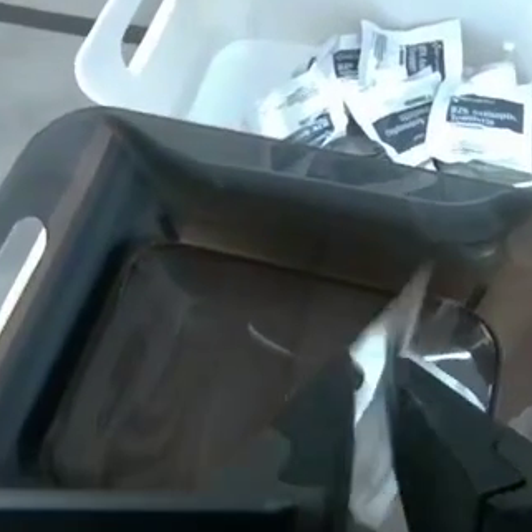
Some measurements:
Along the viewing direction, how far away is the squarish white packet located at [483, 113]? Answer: Around 252 mm.
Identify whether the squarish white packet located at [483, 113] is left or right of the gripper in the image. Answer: Right, as far as I can tell.
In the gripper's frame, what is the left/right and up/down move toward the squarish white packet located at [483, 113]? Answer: Shift 60 mm right and 49 mm up.
